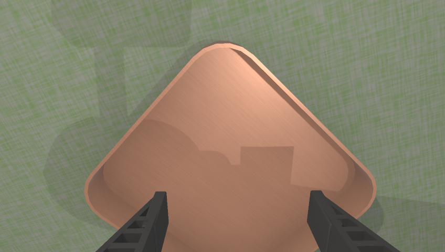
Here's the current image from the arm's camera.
Sideways, where's the tray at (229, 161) compared to the fingertips?
=> left: 0.3 centimetres
Going 6 centimetres along the direction the fingers point: short of the tray still?
(A) Yes
(B) No
=> B
